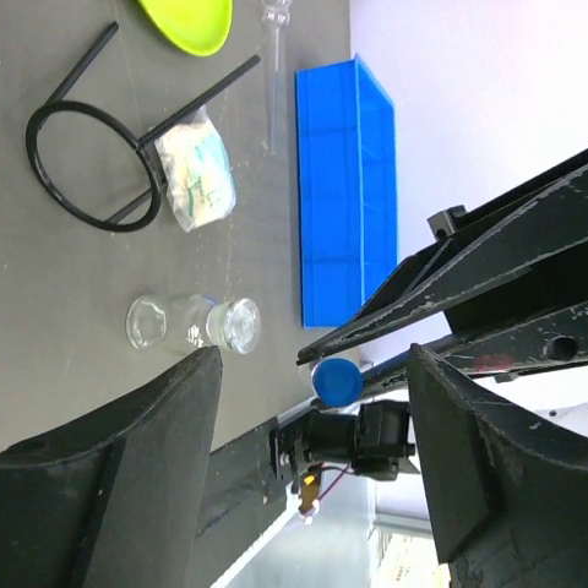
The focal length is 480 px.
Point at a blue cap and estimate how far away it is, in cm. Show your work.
Pixel: (336, 379)
Endpoints: (312, 383), (363, 383)
Apparent size = 363 - 312 = 51 px
Real size ~ 1.7 cm
Distance = focal length * real size / apparent size = 480 * 1.7 / 51 = 16.0 cm
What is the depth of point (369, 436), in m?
0.552
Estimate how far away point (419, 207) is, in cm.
86.1
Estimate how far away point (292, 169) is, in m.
0.607
